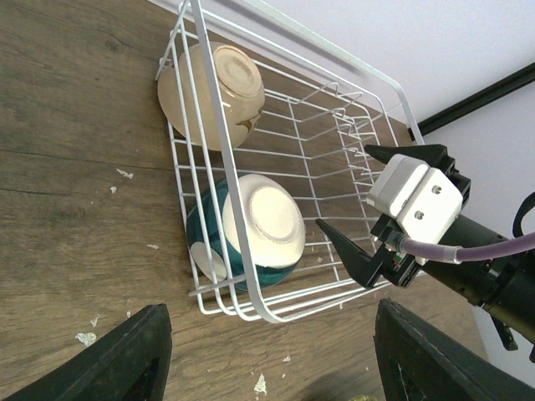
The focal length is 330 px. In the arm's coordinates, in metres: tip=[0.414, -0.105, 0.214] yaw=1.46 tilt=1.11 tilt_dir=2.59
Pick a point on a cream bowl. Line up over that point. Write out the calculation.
Cream bowl: pixel (237, 106)
Spot straight below the gripper: (86, 359)
Offset right in the image ~ 0.062 m
Offset up in the image ~ 0.223 m
Image right, in the arm's axes = (cos(yaw), sin(yaw)) = (cos(1.46), sin(1.46)) = (0.111, 0.994)
Image up, in the arm's axes = (-sin(yaw), cos(yaw)) = (-0.994, 0.111)
Move = offset right * image right + offset up * image up = 0.062 * (0.111, 0.994) + 0.223 * (-0.994, 0.111) = (-0.215, 0.086) m
Target = tip + move = (0.414, -0.105) + (-0.215, 0.086) = (0.199, -0.019) m
Distance to move = sqrt((-0.215)**2 + 0.086**2) = 0.232 m
Lined up to begin with (within 0.02 m)? 0.232 >= 0.02, so no
